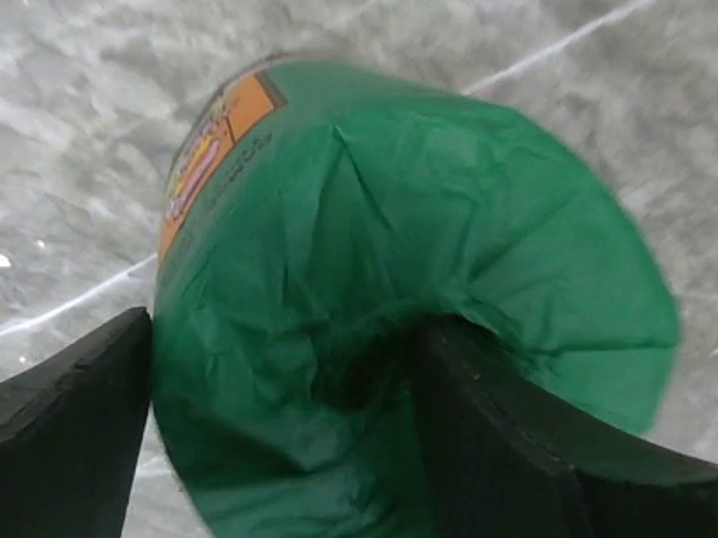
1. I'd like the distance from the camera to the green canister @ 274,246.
Roughly 122mm
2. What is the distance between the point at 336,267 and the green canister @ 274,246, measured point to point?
Roughly 12mm
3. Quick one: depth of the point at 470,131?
Roughly 126mm
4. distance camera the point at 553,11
Roughly 232mm
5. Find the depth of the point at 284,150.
Roughly 121mm
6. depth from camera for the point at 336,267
Roughly 125mm
